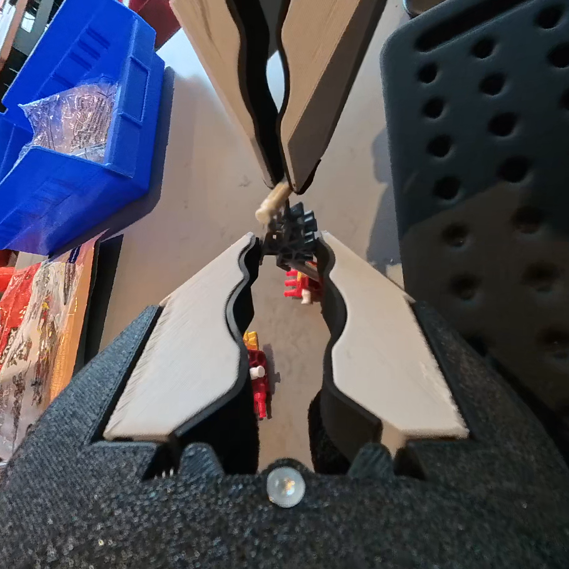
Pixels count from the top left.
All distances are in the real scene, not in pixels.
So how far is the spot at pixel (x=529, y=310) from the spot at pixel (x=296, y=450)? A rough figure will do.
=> 13 centimetres
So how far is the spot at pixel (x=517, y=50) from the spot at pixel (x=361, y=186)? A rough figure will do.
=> 9 centimetres
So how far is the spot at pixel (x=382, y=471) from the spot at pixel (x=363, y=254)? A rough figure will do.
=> 13 centimetres
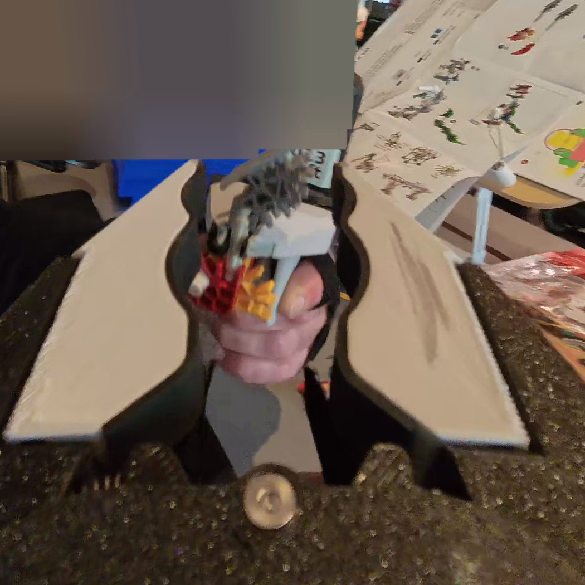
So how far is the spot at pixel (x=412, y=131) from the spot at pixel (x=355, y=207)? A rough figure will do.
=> 45 centimetres
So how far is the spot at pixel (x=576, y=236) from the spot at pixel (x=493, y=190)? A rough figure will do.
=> 137 centimetres
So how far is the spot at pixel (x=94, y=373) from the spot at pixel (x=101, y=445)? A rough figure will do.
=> 1 centimetre
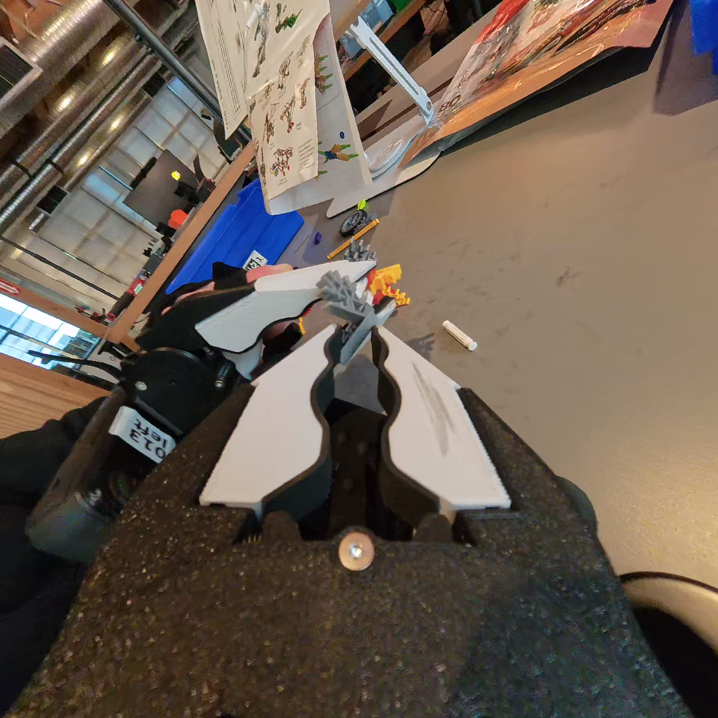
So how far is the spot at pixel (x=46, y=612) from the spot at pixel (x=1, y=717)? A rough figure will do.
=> 6 centimetres
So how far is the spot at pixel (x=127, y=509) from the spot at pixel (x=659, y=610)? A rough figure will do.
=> 16 centimetres
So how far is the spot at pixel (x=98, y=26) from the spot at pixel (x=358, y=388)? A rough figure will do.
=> 600 centimetres
